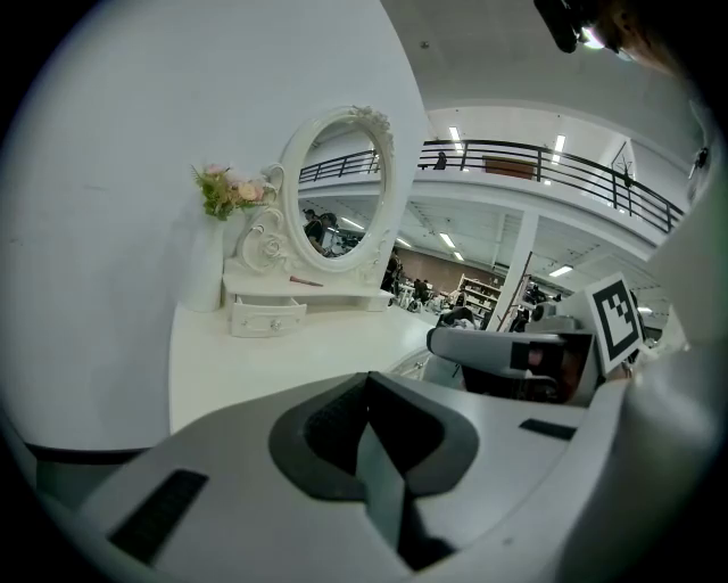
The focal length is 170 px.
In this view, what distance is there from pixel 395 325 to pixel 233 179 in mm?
724

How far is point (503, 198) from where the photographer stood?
196.2cm

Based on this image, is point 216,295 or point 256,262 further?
point 256,262

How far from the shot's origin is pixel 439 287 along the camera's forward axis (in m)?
5.27

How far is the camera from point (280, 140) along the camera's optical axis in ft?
1.25

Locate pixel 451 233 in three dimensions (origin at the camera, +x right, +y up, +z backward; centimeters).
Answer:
(232.8, 155.3, -424.8)

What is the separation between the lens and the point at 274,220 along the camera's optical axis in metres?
0.45

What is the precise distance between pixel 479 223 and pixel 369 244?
11.955 feet

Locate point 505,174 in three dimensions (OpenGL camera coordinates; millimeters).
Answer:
(2405, 1997, -2108)

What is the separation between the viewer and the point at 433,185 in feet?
8.46

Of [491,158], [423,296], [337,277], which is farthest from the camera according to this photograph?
[423,296]

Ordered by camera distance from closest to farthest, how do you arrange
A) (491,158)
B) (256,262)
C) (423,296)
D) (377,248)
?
(256,262) → (377,248) → (491,158) → (423,296)

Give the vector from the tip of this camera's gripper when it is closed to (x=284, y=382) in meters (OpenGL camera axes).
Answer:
(-0.146, -0.103, -0.149)

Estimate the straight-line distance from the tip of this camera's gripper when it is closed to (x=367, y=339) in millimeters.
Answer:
419

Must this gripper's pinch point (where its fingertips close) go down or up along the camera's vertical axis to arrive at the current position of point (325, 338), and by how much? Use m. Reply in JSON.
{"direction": "down", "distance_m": 0.075}

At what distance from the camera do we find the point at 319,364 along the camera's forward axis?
1.103 ft

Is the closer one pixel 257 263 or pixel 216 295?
pixel 216 295

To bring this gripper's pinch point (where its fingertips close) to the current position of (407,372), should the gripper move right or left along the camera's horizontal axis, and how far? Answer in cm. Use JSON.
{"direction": "right", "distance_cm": 15.6}

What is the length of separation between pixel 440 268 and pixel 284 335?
5445mm

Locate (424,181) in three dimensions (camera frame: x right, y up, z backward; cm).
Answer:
(106.1, 195.0, -265.9)

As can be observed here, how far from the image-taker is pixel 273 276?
50.7cm

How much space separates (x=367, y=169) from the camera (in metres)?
3.58

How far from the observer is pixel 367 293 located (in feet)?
2.52

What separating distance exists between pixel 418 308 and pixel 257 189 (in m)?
5.46

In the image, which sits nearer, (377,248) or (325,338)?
(325,338)

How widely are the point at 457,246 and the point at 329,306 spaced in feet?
16.41

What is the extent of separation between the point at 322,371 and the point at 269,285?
0.27 meters
